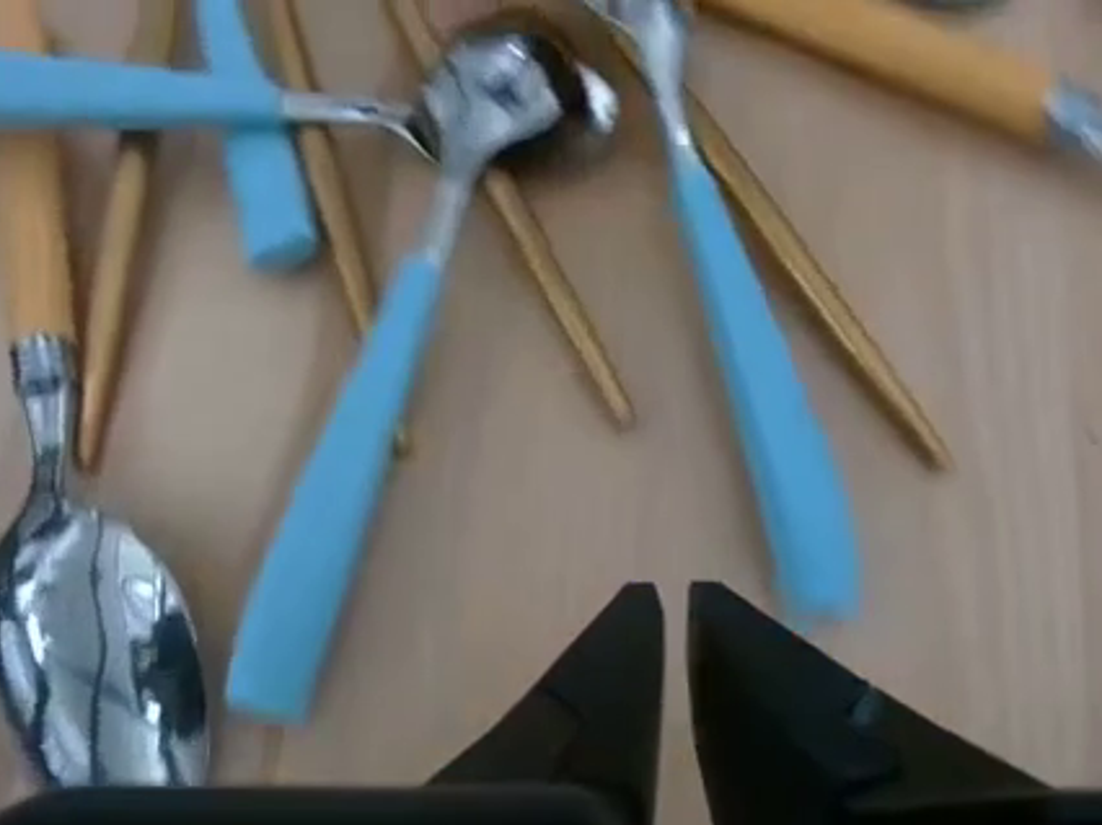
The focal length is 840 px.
Query: Reading across the image the way English is read, which one comes later, the orange handle at pixel column 880, row 40 or the blue handle at pixel column 301, row 585? Answer in JSON.
Result: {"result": "the orange handle"}
Query: If a robot mixed up left and right and fetched what it thought was the left one of the orange handle at pixel column 880, row 40 and the blue handle at pixel column 301, row 585 in this image, which would it bring, the blue handle at pixel column 301, row 585 or the orange handle at pixel column 880, row 40? Answer in JSON.
Result: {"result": "the orange handle"}
Query: Ranking the objects by how close they appear to the image's bottom edge, closest first, does the blue handle at pixel column 301, row 585 rank above the orange handle at pixel column 880, row 40? Answer in JSON.
Result: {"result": "yes"}
